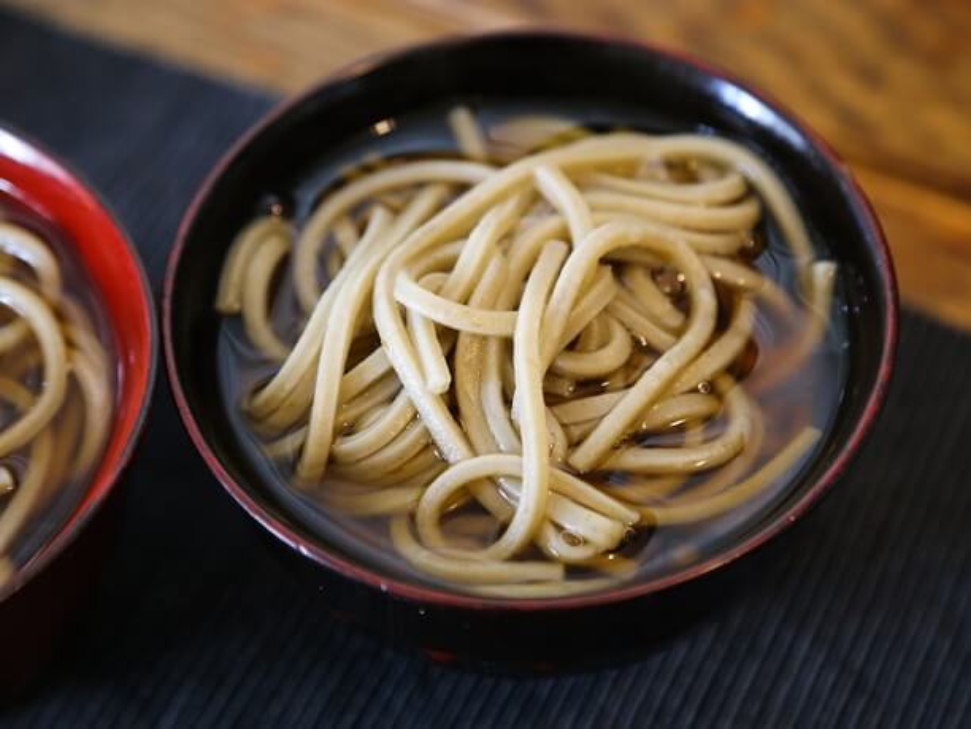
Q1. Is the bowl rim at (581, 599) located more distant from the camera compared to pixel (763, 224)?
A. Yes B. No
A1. B

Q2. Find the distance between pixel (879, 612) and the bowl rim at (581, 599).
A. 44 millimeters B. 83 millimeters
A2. B

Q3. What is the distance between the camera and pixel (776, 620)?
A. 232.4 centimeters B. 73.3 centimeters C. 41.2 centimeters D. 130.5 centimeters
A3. C

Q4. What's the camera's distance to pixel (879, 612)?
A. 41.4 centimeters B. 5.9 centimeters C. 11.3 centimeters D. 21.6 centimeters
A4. A

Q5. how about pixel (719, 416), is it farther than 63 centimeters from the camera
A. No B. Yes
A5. A

